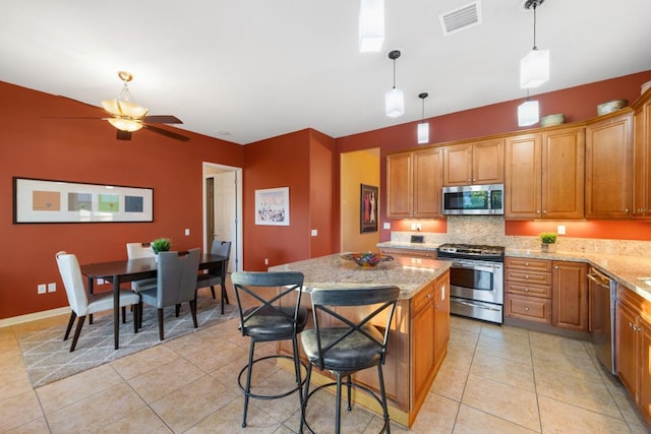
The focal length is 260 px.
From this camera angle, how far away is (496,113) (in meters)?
3.59

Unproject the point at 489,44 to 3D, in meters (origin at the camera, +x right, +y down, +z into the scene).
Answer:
(1.48, -1.56, 2.35)

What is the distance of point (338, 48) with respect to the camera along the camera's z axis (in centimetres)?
242

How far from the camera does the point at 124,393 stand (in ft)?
6.39

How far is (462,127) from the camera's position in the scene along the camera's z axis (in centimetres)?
387

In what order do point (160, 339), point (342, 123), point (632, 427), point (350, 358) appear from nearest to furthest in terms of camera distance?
point (350, 358)
point (632, 427)
point (160, 339)
point (342, 123)

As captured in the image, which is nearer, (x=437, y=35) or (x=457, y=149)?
(x=437, y=35)

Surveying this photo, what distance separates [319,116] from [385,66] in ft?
5.03

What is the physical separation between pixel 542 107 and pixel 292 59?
3150mm

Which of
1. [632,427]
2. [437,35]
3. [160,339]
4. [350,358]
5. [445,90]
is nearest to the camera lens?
[350,358]

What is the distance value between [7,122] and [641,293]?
239 inches

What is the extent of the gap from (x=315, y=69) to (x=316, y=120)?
148 centimetres

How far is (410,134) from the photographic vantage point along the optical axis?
4297 mm

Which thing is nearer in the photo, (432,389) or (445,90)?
(432,389)

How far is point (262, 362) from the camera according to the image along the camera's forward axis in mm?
2363

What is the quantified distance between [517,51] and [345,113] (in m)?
2.13

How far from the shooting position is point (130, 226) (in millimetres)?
4047

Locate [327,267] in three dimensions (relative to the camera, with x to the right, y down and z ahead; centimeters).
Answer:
(1, 42, 216)

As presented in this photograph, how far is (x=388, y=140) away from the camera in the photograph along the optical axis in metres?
4.55

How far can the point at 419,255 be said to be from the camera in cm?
366

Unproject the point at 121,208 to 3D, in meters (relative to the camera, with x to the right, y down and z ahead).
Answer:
(-3.09, -0.12, 3.95)

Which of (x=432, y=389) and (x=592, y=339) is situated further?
(x=592, y=339)

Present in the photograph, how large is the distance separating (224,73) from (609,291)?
4109 millimetres
